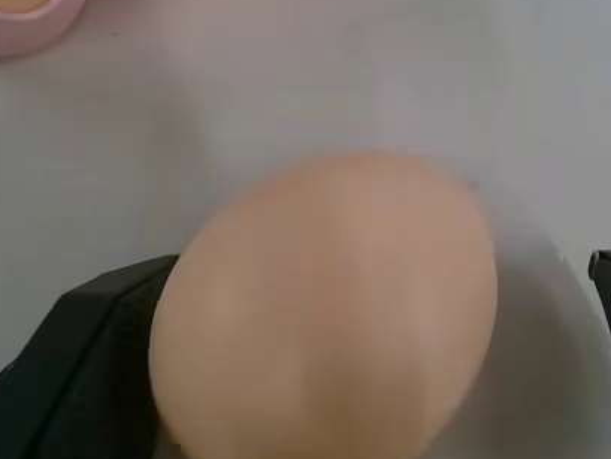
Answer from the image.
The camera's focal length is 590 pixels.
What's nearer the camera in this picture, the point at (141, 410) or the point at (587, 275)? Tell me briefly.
The point at (141, 410), it seems.
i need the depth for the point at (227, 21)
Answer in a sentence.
It's 143 mm away.
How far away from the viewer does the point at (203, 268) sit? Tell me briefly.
About 77 mm.
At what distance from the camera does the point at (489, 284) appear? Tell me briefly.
About 81 mm from the camera.
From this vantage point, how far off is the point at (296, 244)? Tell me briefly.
Depth: 75 mm.
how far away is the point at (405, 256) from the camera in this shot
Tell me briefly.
Around 74 mm.
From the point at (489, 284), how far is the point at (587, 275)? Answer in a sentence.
My estimate is 38 mm.
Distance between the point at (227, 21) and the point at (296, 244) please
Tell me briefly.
Around 88 mm.
